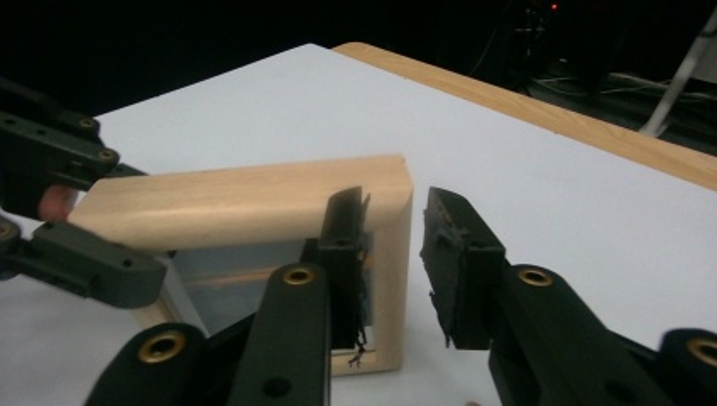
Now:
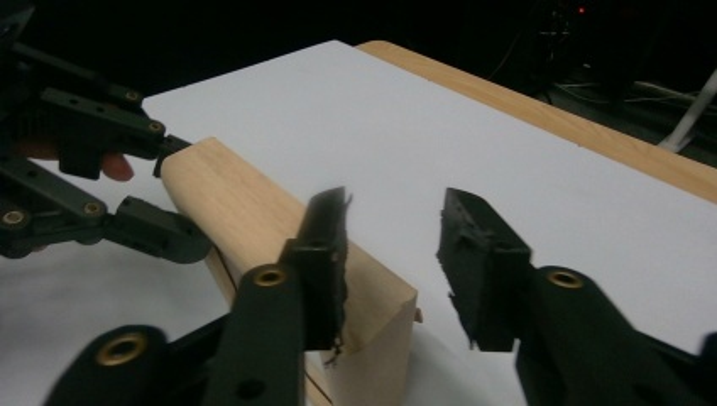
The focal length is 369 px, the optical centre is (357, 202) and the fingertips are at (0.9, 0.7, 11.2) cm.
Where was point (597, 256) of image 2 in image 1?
[582, 245]
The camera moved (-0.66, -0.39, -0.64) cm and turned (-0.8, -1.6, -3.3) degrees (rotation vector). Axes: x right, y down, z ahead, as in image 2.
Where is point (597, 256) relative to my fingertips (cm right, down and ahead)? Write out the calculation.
In image 1: (582, 245)
Lens distortion: small
Corrected for the turn = (582, 245) rotated by (0.8, 1.6, 3.3) degrees = (593, 254)
Parallax in x = 593 - 597 = -4 px, too small to triangulate
Depth ~ 26.8 cm
Right of the camera ~ 17.6 cm
Down from the camera ~ 3.9 cm
Offset = (right, down, depth) - fingertips = (17.6, 3.9, 26.8) - (0.9, 0.7, 11.2) = (16.7, 3.2, 15.6) cm
Is that point where the fingertips would close? no
